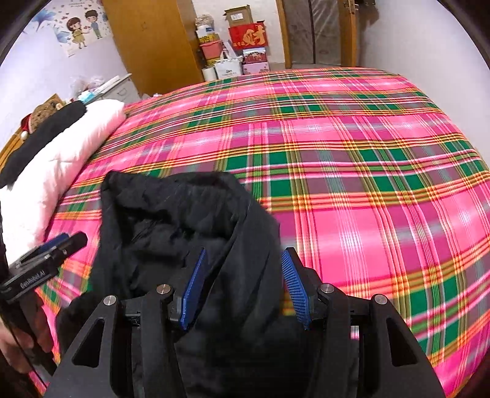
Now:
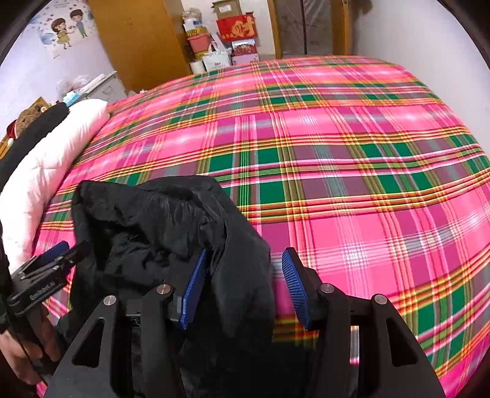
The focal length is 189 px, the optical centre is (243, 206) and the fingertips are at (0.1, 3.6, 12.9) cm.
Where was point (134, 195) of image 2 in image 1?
[160, 185]
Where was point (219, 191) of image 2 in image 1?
[237, 184]
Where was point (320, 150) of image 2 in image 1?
[323, 154]
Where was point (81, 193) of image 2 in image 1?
[109, 181]
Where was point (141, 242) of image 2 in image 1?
[166, 225]
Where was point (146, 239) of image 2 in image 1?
[171, 221]
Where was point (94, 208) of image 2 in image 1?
[121, 195]
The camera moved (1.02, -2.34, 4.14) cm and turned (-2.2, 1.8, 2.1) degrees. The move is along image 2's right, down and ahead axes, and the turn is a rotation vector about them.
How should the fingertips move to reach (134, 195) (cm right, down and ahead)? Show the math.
Same point in image 1: (160, 185)
Lens distortion: too large to triangulate
Depth by eye ≈ 21.6 cm
Right of the camera ≈ -14.2 cm
Down from the camera ≈ -1.4 cm
From the fingertips = (right, down, depth) - fingertips = (-14.2, -1.4, 21.6) - (0.1, 3.6, 12.9) = (-14.3, -5.0, 8.7) cm
Between the fingers? no
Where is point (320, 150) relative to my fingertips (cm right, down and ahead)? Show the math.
Same point in image 1: (323, 154)
Lens distortion: small
With the camera's turn undone = (323, 154) rotated by (2.2, -1.8, -2.1) degrees = (315, 144)
Shift in y = 144 - 150 = -6 px, too small to triangulate
Depth by eye ≈ 28.6 cm
Right of the camera ≈ 12.9 cm
Down from the camera ≈ -9.3 cm
From the fingertips = (right, down, depth) - fingertips = (12.9, -9.3, 28.6) - (0.1, 3.6, 12.9) = (12.8, -12.9, 15.7) cm
Between the fingers? no
